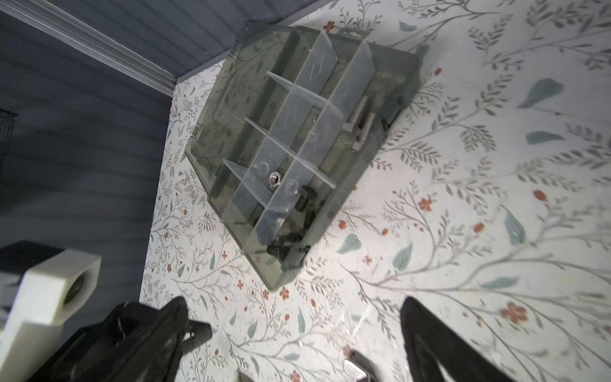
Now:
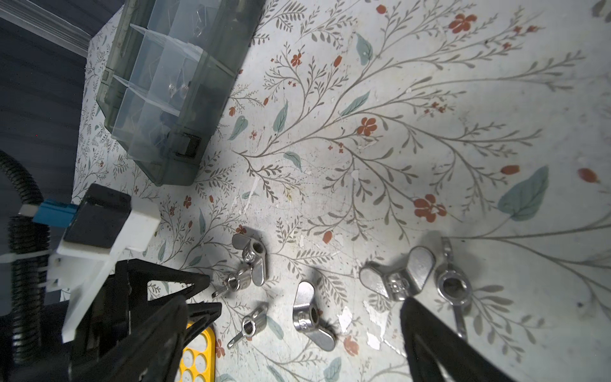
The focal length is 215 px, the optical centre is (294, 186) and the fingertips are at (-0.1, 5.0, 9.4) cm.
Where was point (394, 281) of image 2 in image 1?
out of view
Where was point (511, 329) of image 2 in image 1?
out of view
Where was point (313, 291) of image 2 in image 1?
out of view
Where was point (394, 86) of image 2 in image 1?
[554, 285]
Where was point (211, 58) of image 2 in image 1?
[339, 188]
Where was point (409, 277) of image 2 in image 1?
out of view
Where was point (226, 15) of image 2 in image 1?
[361, 156]
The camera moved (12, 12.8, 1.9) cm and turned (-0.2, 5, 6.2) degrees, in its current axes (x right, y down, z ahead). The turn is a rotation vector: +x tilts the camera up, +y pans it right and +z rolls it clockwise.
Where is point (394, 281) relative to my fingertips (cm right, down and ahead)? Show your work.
Same point in image 1: out of view, so can't triangulate
Depth ≈ 14.5 cm
Right of the camera ≈ 6.8 cm
Down from the camera ≈ 6.1 cm
Offset = (right, down, depth) − fingertips = (6.8, 6.1, 14.5) − (-0.1, 5.0, 9.4) = (6.9, 1.1, 5.1) cm
Between the fingers? no
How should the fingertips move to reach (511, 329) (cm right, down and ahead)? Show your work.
Same point in image 1: out of view, so can't triangulate
Depth ≈ 12.5 cm
Right of the camera ≈ 12.7 cm
Down from the camera ≈ 7.9 cm
Offset = (right, down, depth) − fingertips = (12.7, 7.9, 12.5) − (-0.1, 5.0, 9.4) = (12.8, 2.9, 3.1) cm
Between the fingers? no
